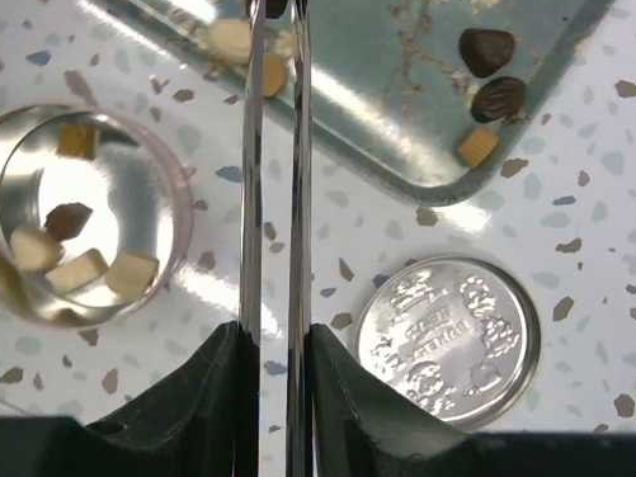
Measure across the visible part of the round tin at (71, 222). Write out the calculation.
Actual size ~ 13.9 cm
Edges: (71, 107), (71, 325)
Size in the image = 325 - 107 = 218 px
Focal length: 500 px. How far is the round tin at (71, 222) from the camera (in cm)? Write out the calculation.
Depth = focal length * actual size / size in the image = 500 * 13.9 / 218 = 31.9 cm
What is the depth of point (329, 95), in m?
0.333
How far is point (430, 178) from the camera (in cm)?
34.6
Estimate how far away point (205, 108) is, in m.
0.338
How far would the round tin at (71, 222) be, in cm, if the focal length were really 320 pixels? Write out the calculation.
Depth = focal length * actual size / size in the image = 320 * 13.9 / 218 = 20.4 cm
